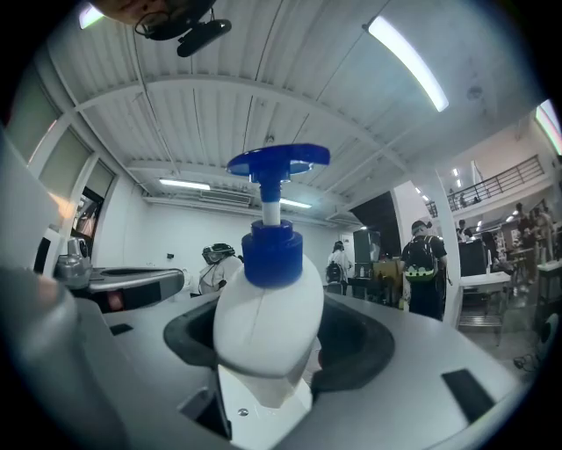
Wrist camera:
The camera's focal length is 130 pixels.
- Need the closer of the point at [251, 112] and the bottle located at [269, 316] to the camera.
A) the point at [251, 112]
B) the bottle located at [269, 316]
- B)
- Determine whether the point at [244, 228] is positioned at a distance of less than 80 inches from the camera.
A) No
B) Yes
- A)
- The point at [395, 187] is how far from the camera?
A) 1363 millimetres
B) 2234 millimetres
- B)
